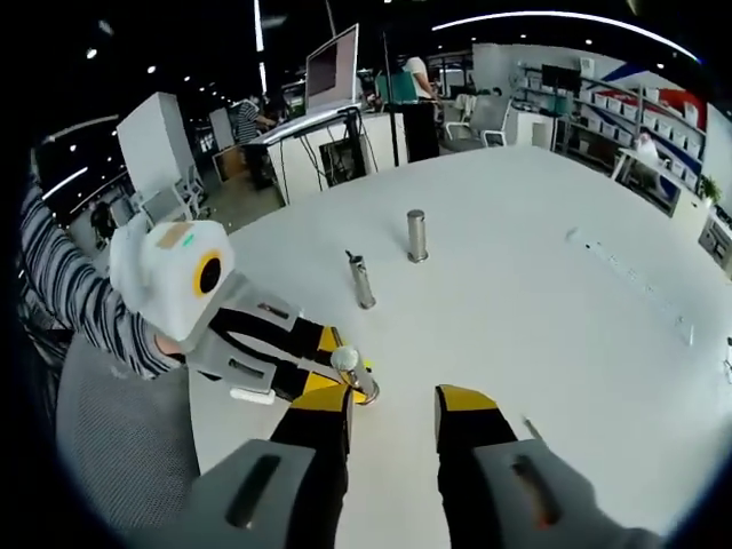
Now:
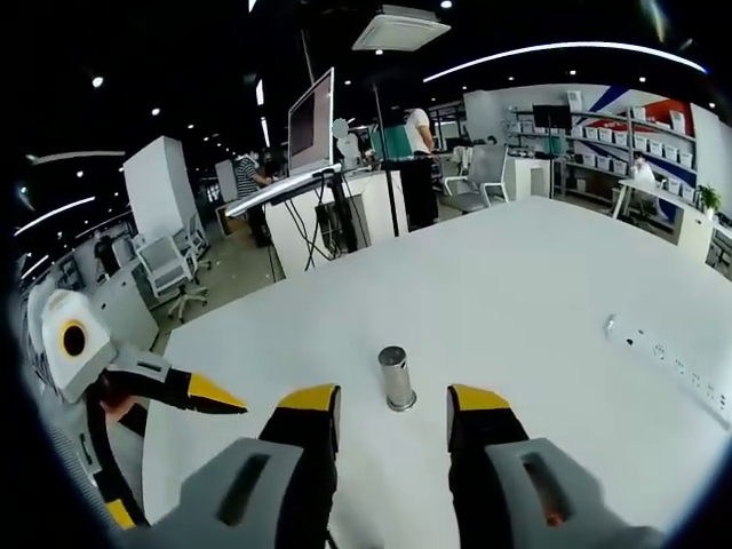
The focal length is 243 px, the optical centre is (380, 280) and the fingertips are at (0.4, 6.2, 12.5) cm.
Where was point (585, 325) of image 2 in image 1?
[552, 233]
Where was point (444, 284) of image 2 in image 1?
[442, 195]
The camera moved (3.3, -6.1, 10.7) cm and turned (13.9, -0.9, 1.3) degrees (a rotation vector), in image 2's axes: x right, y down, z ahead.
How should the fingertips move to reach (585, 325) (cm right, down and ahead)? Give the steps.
In image 1: (552, 233)
Lens distortion: too large to triangulate
Estimated depth ≈ 21.4 cm
Right of the camera ≈ 24.9 cm
Down from the camera ≈ 5.6 cm
Offset = (right, down, depth) − fingertips = (24.9, 5.6, 21.4) − (0.4, 6.2, 12.5) = (24.5, -0.6, 8.9) cm
Between the fingers? no
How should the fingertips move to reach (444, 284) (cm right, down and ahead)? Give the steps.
In image 1: (442, 195)
Lens distortion: too large to triangulate
Estimated depth ≈ 34.6 cm
Right of the camera ≈ 9.3 cm
Down from the camera ≈ 0.6 cm
Offset = (right, down, depth) − fingertips = (9.3, 0.6, 34.6) − (0.4, 6.2, 12.5) = (8.9, -5.6, 22.1) cm
Between the fingers? no
